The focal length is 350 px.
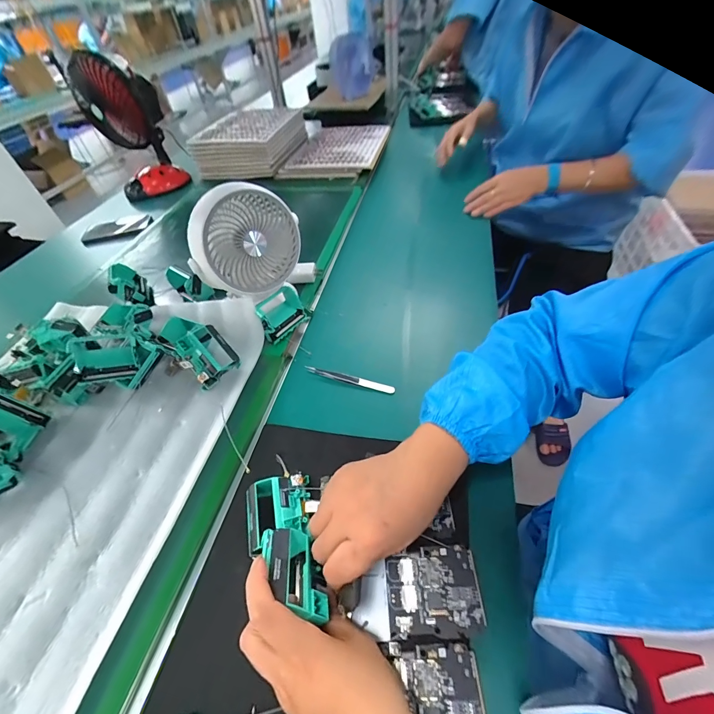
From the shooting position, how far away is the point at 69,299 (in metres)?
1.28

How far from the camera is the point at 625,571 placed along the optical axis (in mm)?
205

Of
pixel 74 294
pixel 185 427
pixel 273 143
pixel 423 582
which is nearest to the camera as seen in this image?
pixel 423 582

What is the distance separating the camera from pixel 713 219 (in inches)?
56.65

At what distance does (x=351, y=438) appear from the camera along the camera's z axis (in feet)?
1.34

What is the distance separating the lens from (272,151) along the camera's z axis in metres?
0.94

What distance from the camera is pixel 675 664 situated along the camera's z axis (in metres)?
0.19

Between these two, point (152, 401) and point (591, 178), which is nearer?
point (152, 401)

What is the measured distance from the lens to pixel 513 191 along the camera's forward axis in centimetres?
77.6

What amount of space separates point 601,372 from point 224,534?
1.293ft

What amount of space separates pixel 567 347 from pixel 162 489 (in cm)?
43.5

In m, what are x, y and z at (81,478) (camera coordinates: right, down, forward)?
(-0.315, 0.139, 0.396)

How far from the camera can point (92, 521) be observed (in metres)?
0.36

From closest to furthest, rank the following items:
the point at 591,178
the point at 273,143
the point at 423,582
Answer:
the point at 423,582, the point at 591,178, the point at 273,143

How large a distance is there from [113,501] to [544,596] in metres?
0.41

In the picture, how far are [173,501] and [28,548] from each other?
0.465ft

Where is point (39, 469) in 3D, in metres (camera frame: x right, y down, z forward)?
(-0.376, 0.134, 0.410)

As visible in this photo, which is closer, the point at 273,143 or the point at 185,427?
the point at 185,427

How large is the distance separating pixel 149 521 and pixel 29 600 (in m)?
0.11

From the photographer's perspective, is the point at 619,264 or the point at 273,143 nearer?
the point at 273,143

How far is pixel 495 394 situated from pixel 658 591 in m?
0.15

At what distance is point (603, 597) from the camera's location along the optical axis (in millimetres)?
210

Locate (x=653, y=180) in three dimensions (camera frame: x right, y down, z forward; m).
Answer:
(0.608, -0.363, 0.710)
